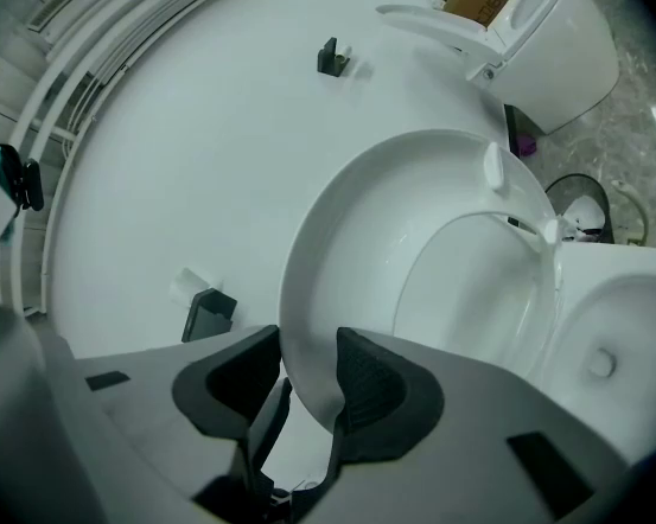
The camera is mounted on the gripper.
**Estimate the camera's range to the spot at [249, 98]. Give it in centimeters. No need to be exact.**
~51 cm.

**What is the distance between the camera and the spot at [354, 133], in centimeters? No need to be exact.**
~56 cm.

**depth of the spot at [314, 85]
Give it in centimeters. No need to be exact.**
~53 cm.

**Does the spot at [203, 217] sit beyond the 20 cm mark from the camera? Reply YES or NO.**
YES.

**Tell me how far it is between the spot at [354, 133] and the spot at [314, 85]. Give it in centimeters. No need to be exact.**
~29 cm.

